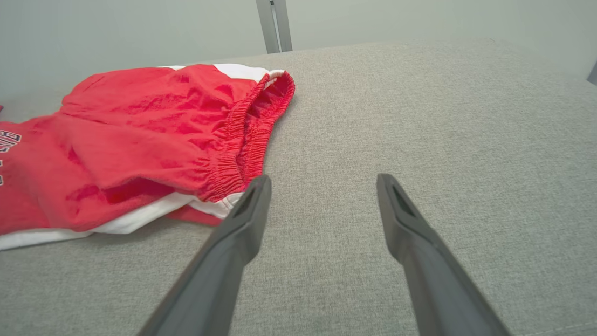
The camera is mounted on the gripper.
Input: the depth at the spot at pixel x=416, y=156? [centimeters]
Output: 23.2 centimeters.
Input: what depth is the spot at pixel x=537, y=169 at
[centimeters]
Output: 20.8 centimeters.
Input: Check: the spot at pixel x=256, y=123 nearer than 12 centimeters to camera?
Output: No.
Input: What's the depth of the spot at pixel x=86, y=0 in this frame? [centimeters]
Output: 67.9 centimeters.
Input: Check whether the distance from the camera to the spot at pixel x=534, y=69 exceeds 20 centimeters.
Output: Yes.
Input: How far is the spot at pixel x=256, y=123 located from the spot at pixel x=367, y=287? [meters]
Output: 0.176 meters.
